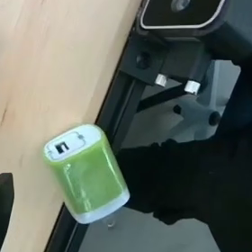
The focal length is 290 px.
**Question:** The point at (71, 113) is how far from the camera? No need to be exact.
**Answer:** Looking through the camera, the point at (71, 113) is about 5 inches away.

**Question:** How much distance separates the camera from the green charger at (85, 172)? No need to be exact.
**Answer:** The z-distance from the camera to the green charger at (85, 172) is 5 inches.

**Question:** Which sits closer to the camera, the point at (3, 9) or the point at (114, 236), in this frame?
**Answer:** For the point at (3, 9) versus the point at (114, 236), closer to the camera is the point at (3, 9).

**Question:** Tell me how far into the scene the point at (202, 16) sits, measured from the camera. No need to be exact.
**Answer:** The camera sees the point at (202, 16) at a depth of 4 inches.

**Question:** What's the z-distance of the point at (64, 69) from the camera? No need to be exact.
**Answer:** The distance from the camera to the point at (64, 69) comes out to 5 inches.

**Question:** Tell me how far into the scene the point at (39, 25) sits, measured from the camera. No need to be exact.
**Answer:** The point at (39, 25) sits 5 inches from the camera.

